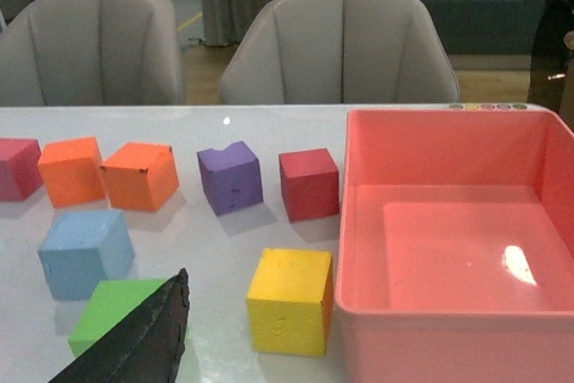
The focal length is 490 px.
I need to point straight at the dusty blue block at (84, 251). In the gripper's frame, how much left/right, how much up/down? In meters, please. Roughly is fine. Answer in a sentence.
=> To center the dusty blue block at (84, 251) on the tool axis, the gripper moves 0.23 m left and 0.21 m down.
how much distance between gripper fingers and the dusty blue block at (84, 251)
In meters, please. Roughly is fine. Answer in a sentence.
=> Right now, the dusty blue block at (84, 251) is 0.41 m from the gripper tips.
